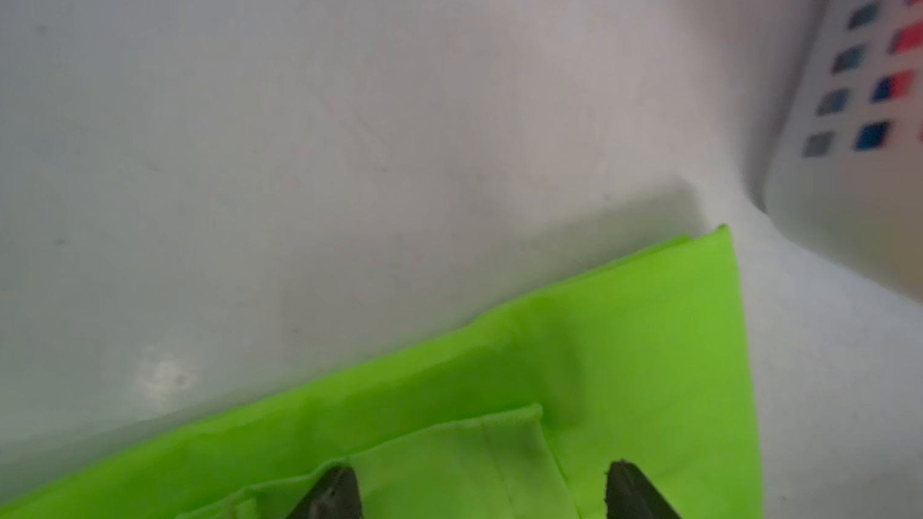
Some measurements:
Input: With depth held fixed, what translation aligns the gripper with the basket at pixel <880, 147>? (Unit: inches)
Output: right: 4, then up: 3
Input: Estimate depth: the basket at pixel <880, 147>. (Unit: inches) Leave out the unit.
Output: 4
